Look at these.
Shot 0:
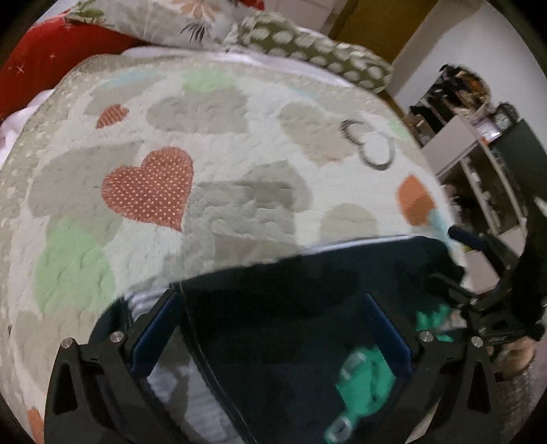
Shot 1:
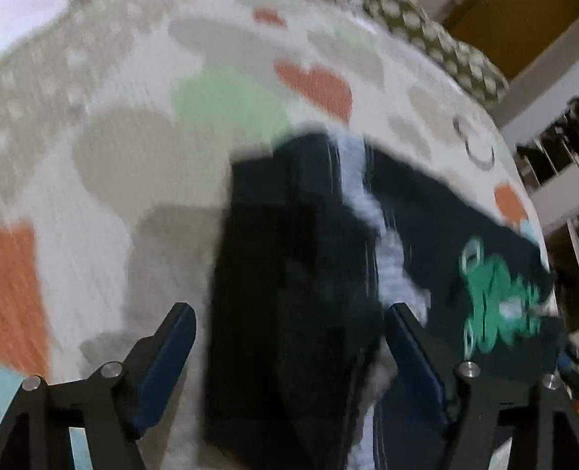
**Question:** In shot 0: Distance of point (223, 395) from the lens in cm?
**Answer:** Estimated at 10.2cm.

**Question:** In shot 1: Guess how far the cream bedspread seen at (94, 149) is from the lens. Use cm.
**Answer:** It's about 14.8cm away.

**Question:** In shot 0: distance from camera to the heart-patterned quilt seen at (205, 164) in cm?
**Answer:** About 18.6cm from the camera.

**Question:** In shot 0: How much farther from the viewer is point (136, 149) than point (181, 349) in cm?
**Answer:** 5.4cm, approximately.

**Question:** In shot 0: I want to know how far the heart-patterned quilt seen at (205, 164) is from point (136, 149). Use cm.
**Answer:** Best guess: 7.8cm.

